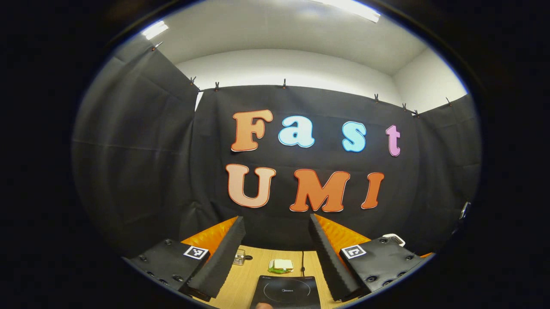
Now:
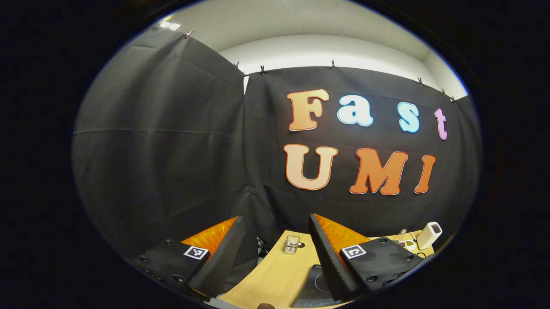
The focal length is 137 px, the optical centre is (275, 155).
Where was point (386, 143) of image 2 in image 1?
[327, 163]
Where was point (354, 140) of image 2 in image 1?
[293, 161]
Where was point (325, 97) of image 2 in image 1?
[269, 118]
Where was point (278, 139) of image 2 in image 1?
[221, 158]
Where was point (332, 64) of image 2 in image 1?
[284, 83]
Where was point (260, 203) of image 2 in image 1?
[206, 219]
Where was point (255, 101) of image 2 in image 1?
[203, 119]
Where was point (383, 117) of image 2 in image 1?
[325, 138]
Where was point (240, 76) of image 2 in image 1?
[195, 91]
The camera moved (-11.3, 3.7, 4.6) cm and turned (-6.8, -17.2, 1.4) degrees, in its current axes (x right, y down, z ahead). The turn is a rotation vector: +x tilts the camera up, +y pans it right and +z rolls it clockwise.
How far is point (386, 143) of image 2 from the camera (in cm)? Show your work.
Match in image 1: (327, 163)
Lens distortion: too large to triangulate
Estimated depth ≈ 61.0 cm
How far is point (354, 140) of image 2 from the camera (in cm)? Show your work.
Match in image 1: (293, 161)
Lens distortion: too large to triangulate
Estimated depth ≈ 69.6 cm
